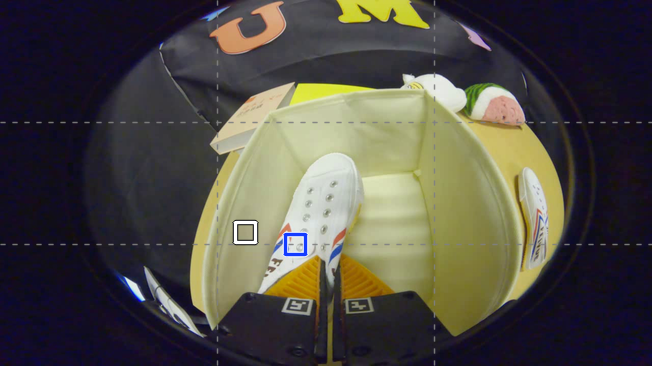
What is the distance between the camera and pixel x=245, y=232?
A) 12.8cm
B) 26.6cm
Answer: A) 12.8cm
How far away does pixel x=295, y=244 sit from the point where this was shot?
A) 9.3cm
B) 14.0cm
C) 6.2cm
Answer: B) 14.0cm
